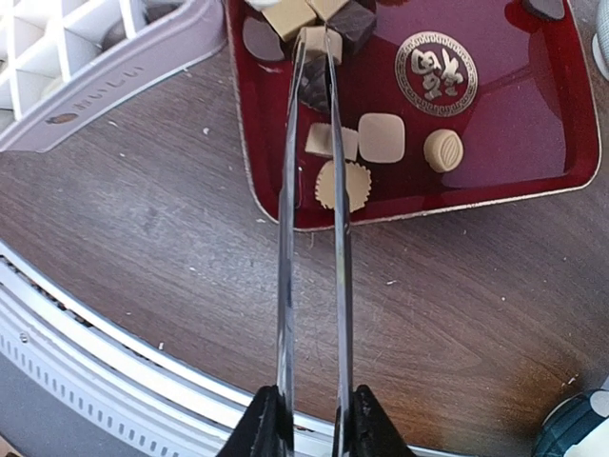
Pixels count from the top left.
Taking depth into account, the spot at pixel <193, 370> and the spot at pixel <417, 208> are 18.8 cm apart.
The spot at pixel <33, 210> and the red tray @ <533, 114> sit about 37.8 cm from each other.
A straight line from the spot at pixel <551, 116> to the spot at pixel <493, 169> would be 6.8 cm long.
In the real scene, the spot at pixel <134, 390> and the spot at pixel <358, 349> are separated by 18.3 cm, point to point.
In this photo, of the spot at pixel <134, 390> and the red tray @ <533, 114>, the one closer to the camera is the red tray @ <533, 114>.
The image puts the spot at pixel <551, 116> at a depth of 17.5 cm.
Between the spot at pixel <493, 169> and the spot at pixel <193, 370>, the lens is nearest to the spot at pixel <493, 169>.
